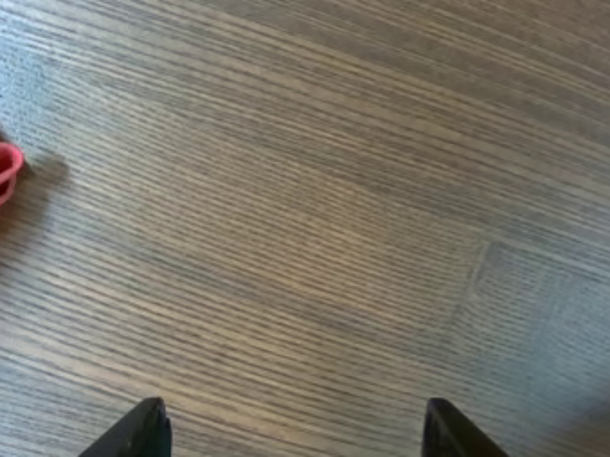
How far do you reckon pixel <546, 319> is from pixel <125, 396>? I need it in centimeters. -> 15.7
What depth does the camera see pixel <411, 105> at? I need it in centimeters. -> 20.6
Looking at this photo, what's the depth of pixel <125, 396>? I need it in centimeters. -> 20.3
